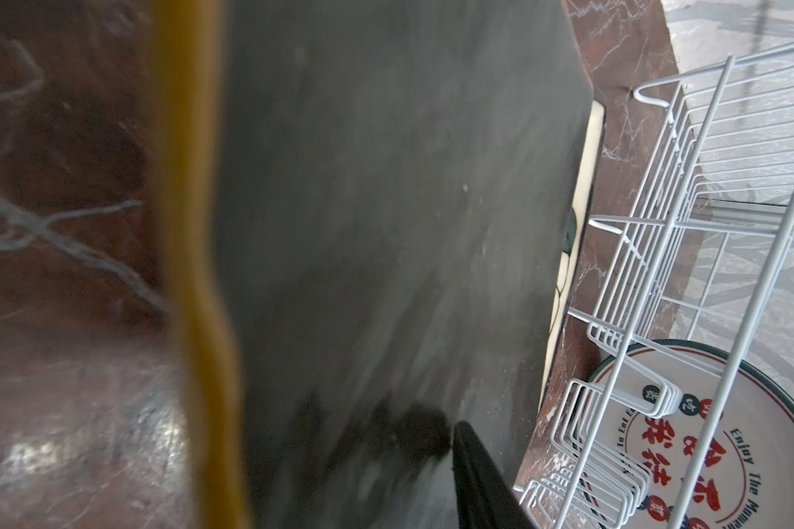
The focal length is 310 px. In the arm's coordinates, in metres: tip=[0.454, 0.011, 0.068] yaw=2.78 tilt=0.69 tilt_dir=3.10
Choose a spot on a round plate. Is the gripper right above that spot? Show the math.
Round plate: pixel (768, 490)
Where the gripper would land: (318, 358)
Error right in the picture ≈ 0.293 m
Error up in the picture ≈ -0.149 m
Picture right, in the arm's axes = (cos(yaw), sin(yaw)) = (cos(2.78), sin(2.78)) = (-0.935, 0.354)
Picture up, in the arm's axes = (-sin(yaw), cos(yaw)) = (-0.354, -0.935)
Move = error right * picture right + error up * picture up = 0.293 * (-0.935, 0.354) + (-0.149) * (-0.354, -0.935) = (-0.221, 0.243) m
Target = tip + move = (0.454, 0.011) + (-0.221, 0.243) = (0.233, 0.254) m
Distance to move = sqrt((-0.221)^2 + 0.243^2) = 0.328 m
Lined up (within 0.02 m)? 0.328 >= 0.02, so no
